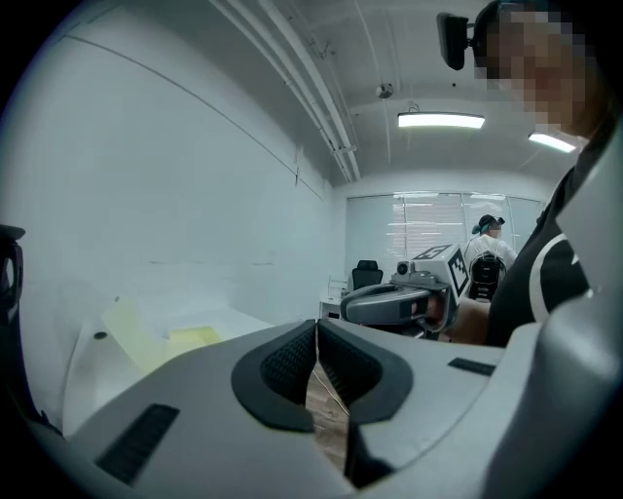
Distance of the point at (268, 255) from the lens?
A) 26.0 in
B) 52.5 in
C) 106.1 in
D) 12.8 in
B

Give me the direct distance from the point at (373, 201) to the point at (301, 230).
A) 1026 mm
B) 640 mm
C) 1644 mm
C

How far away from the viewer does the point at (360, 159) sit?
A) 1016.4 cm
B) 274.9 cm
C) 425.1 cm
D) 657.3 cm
B

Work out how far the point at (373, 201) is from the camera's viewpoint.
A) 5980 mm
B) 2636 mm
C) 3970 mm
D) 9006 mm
B

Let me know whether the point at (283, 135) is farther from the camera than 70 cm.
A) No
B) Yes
B

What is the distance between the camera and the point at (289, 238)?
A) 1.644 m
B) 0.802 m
A

